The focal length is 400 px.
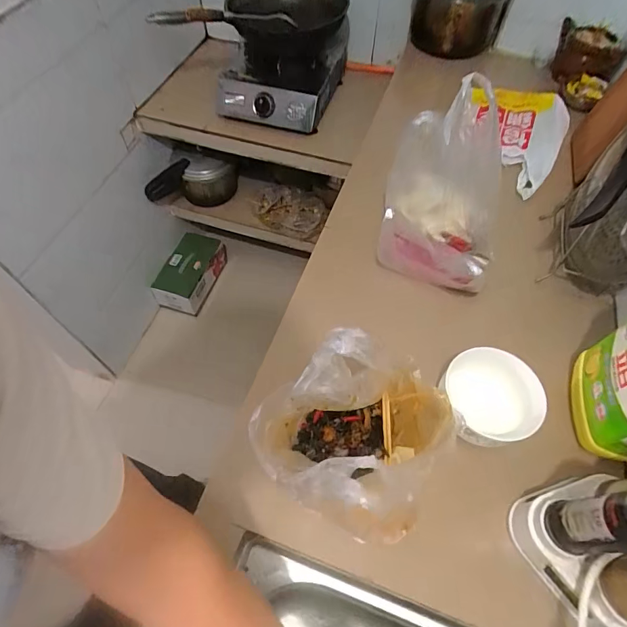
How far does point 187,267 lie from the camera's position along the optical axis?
1.54 metres

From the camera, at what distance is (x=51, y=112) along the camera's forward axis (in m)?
1.01

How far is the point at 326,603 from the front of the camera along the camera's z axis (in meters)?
0.52

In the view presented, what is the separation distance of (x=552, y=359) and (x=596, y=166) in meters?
0.32

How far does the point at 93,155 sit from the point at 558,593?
4.510ft

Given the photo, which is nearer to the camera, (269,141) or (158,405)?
(269,141)

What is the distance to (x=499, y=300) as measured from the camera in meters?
0.68

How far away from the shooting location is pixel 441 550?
0.59 metres

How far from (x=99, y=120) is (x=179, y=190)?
30.7 centimetres

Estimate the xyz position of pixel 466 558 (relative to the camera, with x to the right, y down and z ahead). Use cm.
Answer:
(21.7, 34.8, 57.5)

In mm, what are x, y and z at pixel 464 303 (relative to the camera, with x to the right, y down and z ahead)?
(256, -18, 690)

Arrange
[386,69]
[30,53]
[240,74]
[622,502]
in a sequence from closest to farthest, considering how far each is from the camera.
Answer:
[622,502]
[30,53]
[240,74]
[386,69]

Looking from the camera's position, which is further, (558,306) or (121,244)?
(121,244)

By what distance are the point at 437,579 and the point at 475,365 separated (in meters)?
0.32

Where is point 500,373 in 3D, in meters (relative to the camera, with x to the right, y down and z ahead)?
(0.240, 0.077, 0.526)

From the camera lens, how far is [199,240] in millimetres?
1599

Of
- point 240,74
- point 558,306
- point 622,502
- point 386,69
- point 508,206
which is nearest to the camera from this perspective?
point 622,502

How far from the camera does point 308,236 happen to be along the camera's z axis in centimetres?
137.0

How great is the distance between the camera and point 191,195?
1422 millimetres

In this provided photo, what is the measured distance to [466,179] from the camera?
2.066 feet

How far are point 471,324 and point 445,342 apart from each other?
0.182 ft

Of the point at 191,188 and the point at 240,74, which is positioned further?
the point at 191,188

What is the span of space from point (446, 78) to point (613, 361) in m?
0.82
